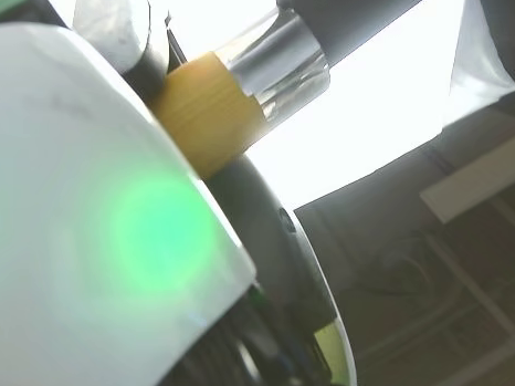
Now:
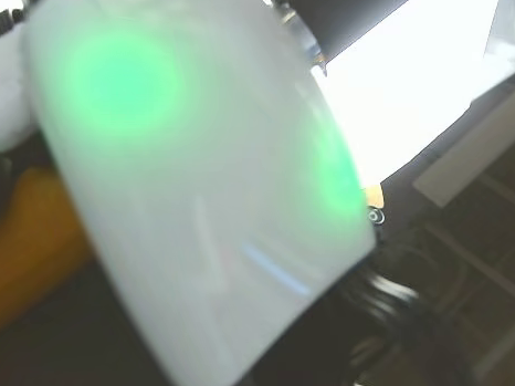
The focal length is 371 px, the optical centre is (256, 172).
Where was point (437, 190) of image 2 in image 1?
[441, 205]
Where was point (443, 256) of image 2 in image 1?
[438, 271]
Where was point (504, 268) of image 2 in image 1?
[496, 294]
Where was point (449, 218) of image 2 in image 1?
[451, 235]
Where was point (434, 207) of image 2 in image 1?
[437, 221]
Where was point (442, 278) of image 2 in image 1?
[432, 292]
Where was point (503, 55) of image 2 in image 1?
[471, 89]
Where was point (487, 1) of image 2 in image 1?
[447, 38]
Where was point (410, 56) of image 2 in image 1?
[361, 81]
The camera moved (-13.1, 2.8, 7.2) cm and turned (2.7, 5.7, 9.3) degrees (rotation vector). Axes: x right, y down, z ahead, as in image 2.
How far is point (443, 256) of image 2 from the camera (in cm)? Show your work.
Same point in image 1: (438, 271)
Lens distortion: small
Without the rotation = (438, 271) rotated by (-2.7, -5.7, -9.3) degrees = (410, 258)
Parallax in x = 410 − 443 = -33 px
Pixels from centre = 410 − 256 = 154 px
Depth = (focal length × move right − pixels from centre × move ahead) ÷ parallax = (371 × (-13.1) − 154 × 7.2) ÷ (-33) = (-4860.1 − 1108.8) ÷ (-33) = -5968.9 ÷ (-33) = 180.9 cm
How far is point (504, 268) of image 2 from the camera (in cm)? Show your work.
Same point in image 1: (496, 294)
Lens distortion: too large to triangulate
Depth by eye ≈ 168.2 cm
